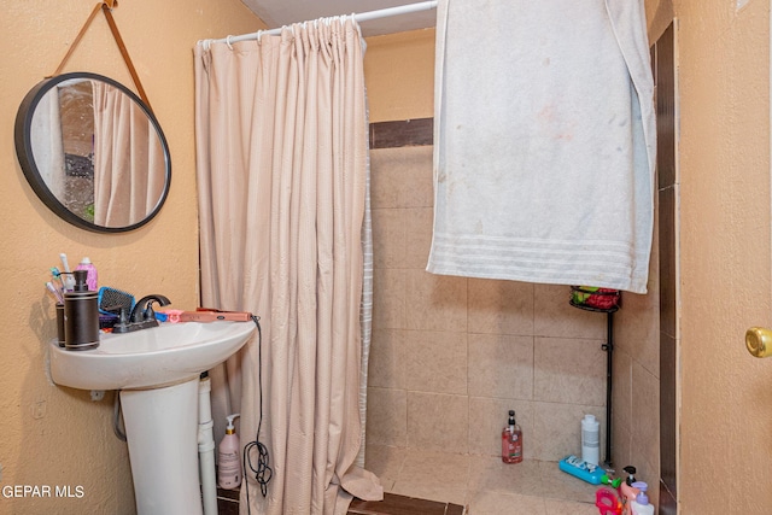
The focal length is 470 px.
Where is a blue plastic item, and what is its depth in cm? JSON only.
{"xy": [582, 469], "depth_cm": 166.9}
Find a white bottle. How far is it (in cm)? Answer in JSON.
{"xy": [229, 457], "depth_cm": 149.6}
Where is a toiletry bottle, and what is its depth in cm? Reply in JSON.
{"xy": [81, 316], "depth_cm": 106.1}
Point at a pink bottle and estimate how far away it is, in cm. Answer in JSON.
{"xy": [512, 442], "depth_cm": 177.8}
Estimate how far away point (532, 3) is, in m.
1.201
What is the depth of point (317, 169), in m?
1.421
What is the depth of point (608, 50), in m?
1.160
